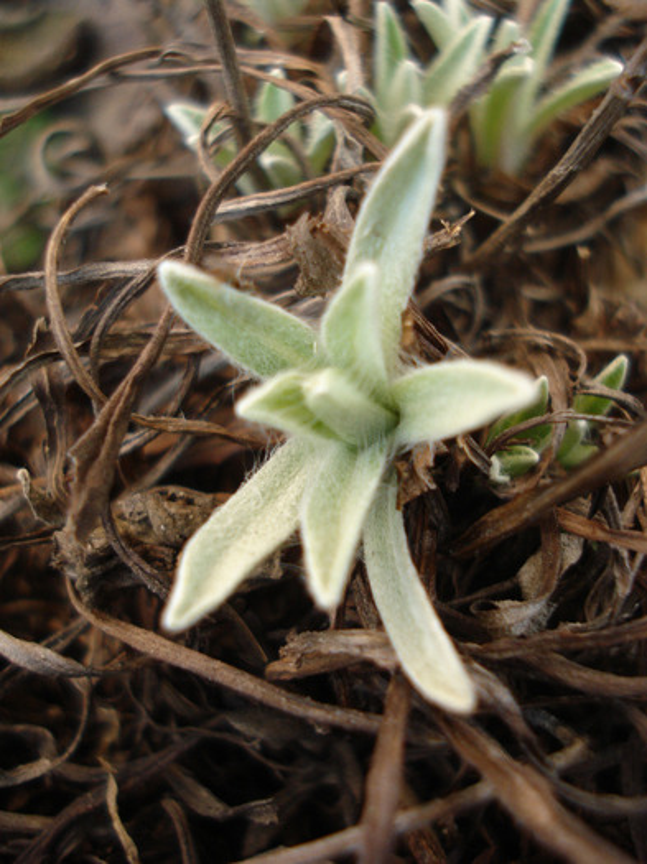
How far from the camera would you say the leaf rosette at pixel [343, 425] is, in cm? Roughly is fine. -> 8 centimetres.
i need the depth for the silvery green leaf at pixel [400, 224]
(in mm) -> It's 76 millimetres away.
